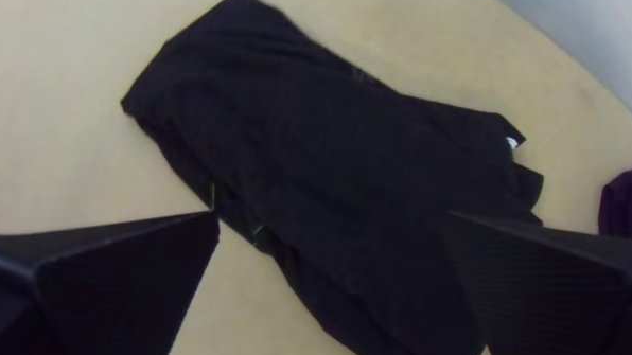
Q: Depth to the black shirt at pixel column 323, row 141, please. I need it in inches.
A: approx. 10.7 inches
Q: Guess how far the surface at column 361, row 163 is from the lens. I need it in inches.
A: approx. 10.5 inches
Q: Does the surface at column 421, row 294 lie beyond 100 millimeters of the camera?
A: yes
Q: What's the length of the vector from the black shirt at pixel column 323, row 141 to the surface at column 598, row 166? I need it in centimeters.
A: approx. 30.2 centimeters
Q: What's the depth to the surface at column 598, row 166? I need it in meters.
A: approx. 0.308 meters
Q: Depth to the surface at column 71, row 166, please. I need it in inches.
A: approx. 10.5 inches
